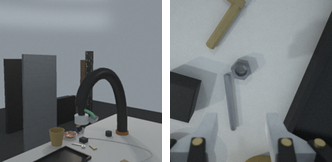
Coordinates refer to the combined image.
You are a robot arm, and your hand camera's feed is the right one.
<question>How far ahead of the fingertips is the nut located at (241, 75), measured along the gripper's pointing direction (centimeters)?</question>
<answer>7.6</answer>
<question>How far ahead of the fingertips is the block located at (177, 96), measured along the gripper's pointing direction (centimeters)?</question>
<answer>5.7</answer>
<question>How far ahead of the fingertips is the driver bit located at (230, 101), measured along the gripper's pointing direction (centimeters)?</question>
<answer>7.5</answer>
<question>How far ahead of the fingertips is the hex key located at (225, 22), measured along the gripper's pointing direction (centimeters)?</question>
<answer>7.6</answer>
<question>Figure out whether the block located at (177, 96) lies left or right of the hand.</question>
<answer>left</answer>
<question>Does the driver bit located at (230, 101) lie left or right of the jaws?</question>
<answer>left</answer>
